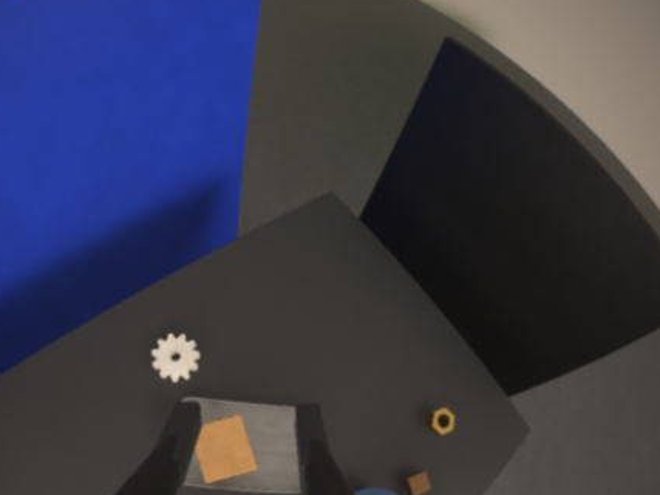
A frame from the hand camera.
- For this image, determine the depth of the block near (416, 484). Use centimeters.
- Roughly 38.8 centimeters from the viewpoint.
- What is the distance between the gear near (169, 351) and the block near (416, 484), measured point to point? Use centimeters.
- Somewhere around 34.7 centimeters.
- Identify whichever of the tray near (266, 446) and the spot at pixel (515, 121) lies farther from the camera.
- That would be the spot at pixel (515, 121).
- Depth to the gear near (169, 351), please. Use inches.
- Its depth is about 16.0 inches.
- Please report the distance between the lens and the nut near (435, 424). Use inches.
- Close to 17.2 inches.
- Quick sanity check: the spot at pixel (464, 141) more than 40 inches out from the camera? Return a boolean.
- false
